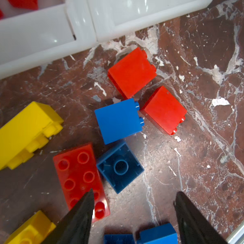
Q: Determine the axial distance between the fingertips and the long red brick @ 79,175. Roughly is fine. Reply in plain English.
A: Roughly 26mm.
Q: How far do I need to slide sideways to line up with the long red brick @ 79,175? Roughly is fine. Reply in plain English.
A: Maybe 47mm left.
